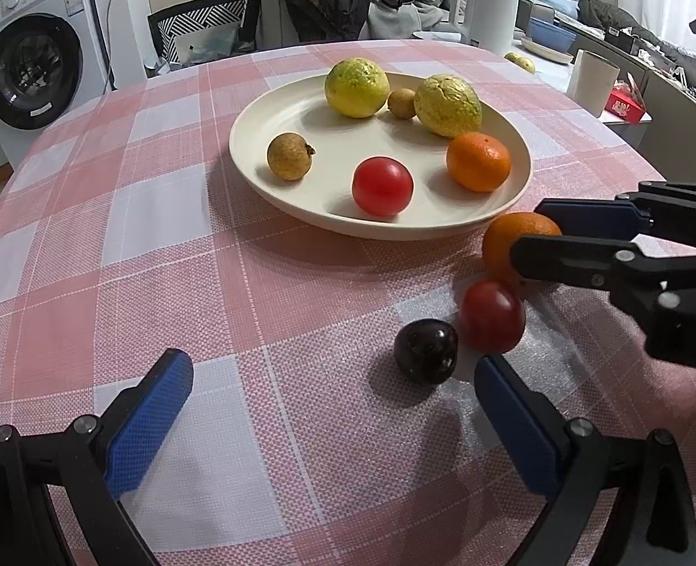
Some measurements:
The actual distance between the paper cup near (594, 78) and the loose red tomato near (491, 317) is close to 665 mm.
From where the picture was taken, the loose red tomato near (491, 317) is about 124 mm away.
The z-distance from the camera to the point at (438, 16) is 1007 mm.
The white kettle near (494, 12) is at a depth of 591 mm.
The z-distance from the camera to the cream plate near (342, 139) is 227 mm.
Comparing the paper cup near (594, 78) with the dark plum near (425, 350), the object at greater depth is the paper cup.
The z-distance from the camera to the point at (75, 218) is 183 mm.
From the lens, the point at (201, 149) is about 228 mm away.
